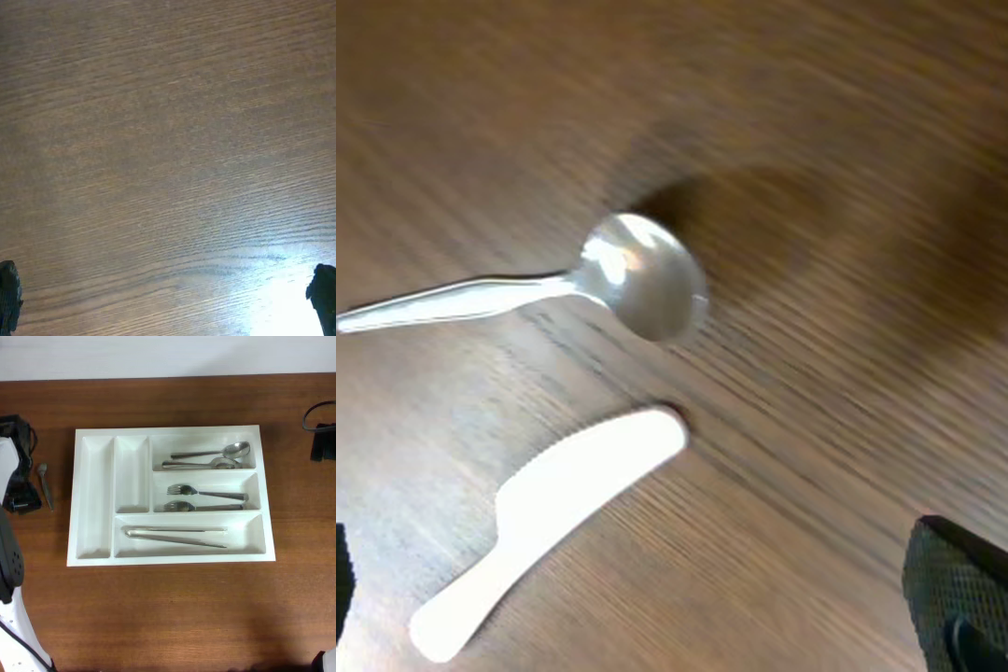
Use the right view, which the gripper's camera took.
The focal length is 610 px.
the white plastic knife near [557, 523] rearward offset from pixel [1002, 221]: 0.074 m
distance camera to the spoon near [592, 290]: 0.133 m
depth at pixel [911, 645]: 0.133 m
more distant of pixel [807, 603] / pixel [762, 267]: Pixel [807, 603]
